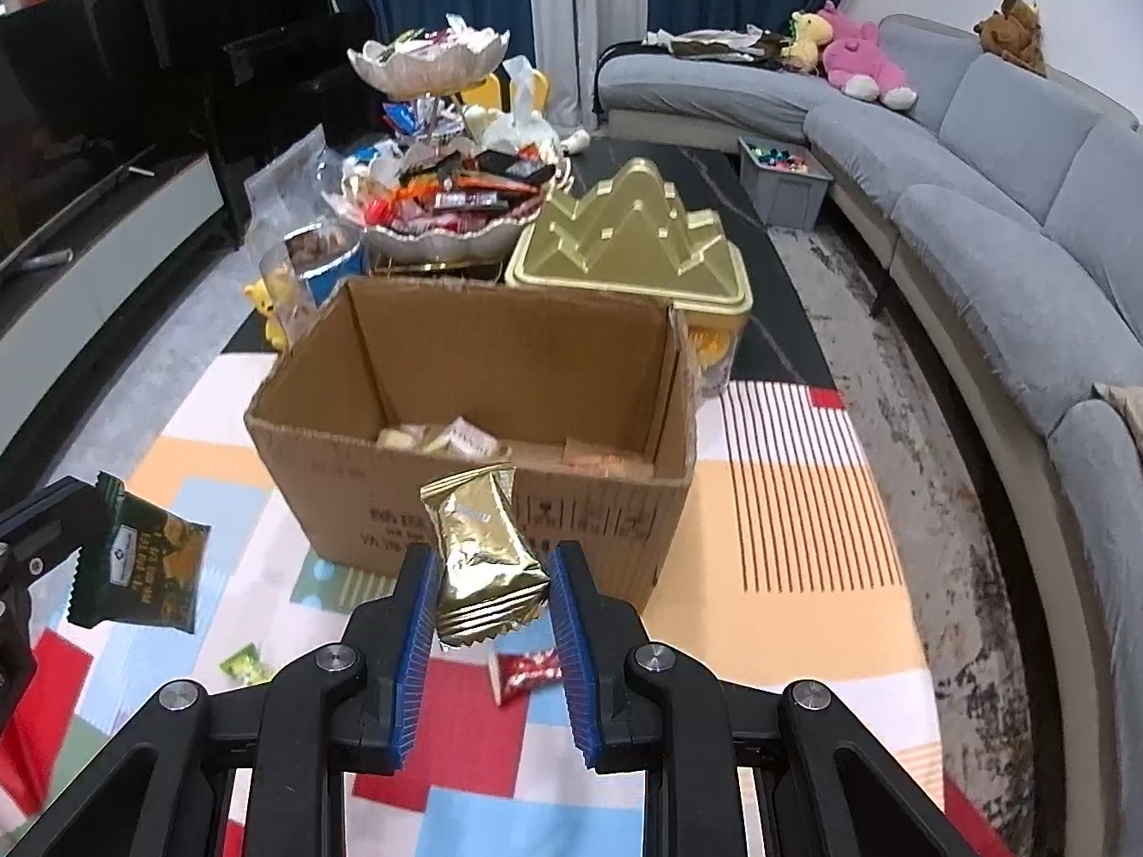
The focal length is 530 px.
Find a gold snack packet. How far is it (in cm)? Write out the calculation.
Pixel: (485, 561)
Opposite edges: (459, 473), (499, 633)
Size in pixels = sqrt((499 - 459)**2 + (633 - 473)**2) = 165 px
True size ~ 4.3 cm
Depth = focal length * true size / size in pixels = 530 * 4.3 / 165 = 13.8 cm
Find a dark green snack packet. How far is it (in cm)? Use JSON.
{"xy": [139, 570], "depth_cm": 15.7}
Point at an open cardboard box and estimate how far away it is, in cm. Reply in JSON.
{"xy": [370, 493], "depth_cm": 27.5}
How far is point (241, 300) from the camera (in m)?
1.452
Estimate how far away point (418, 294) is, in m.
0.355
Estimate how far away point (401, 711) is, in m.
0.066
